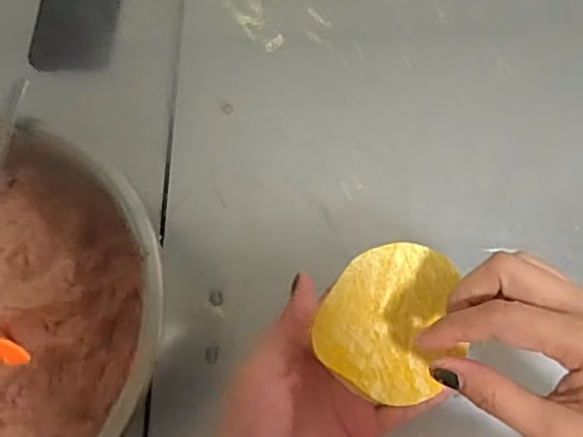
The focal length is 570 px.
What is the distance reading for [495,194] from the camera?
0.494 metres

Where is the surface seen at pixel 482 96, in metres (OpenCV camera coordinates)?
(0.181, -0.115, 0.516)

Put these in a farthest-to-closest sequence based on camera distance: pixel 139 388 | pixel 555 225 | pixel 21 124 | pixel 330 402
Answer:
pixel 555 225 > pixel 21 124 > pixel 139 388 > pixel 330 402

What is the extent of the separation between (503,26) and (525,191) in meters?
0.172

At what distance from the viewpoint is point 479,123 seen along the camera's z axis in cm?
50.7

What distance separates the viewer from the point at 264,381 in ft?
0.970

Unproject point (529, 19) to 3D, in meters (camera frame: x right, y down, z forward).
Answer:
(0.238, -0.198, 0.535)

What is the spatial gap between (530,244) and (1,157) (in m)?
0.426

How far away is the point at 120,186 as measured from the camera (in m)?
0.405

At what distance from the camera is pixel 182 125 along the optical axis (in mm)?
536

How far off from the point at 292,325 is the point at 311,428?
0.183 ft

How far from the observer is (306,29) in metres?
0.554

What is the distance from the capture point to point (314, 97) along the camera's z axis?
0.533 m

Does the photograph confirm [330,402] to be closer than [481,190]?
Yes

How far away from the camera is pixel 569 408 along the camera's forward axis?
0.775ft

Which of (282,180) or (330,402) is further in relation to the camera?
(282,180)

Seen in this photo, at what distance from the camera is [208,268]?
50.0 centimetres

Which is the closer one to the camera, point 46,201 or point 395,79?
point 46,201

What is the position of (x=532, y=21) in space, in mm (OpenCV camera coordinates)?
(241, -197, 536)

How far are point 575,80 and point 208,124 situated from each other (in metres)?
0.351

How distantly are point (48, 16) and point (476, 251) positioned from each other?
0.475m

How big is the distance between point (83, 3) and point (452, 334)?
510 millimetres

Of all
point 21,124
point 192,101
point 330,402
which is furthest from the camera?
point 192,101
